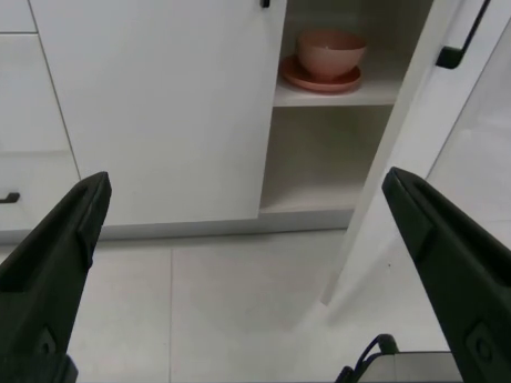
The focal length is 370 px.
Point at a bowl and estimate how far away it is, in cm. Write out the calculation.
Position in the image: (327, 50)
Opposite edges: (297, 54), (363, 54)
Span in the image = 363 - 297 = 66 px
Actual span ~ 12.8 cm
Depth = focal length * actual span / span in the image = 370 * 12.8 / 66 = 71.8 cm
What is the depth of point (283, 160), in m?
1.005
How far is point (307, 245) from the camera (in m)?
0.948
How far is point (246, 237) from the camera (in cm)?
95.6
